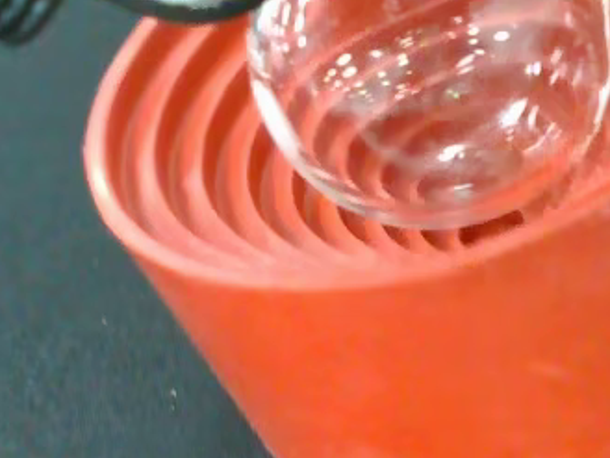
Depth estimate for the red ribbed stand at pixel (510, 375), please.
Maybe 5.0 inches.

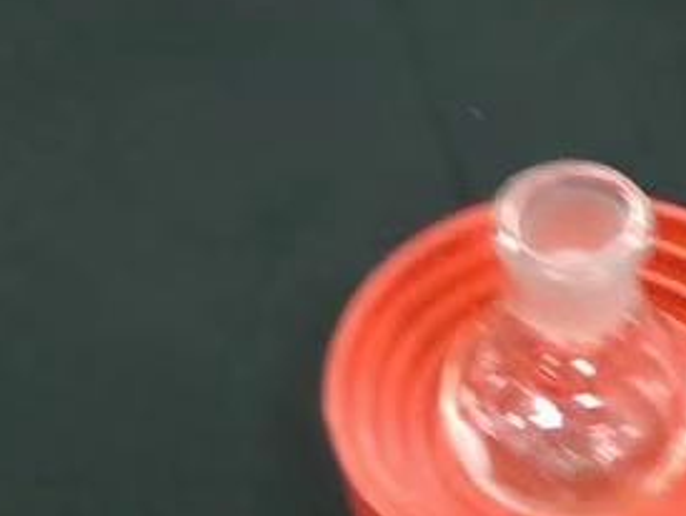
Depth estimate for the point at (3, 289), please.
Maybe 15.6 inches.

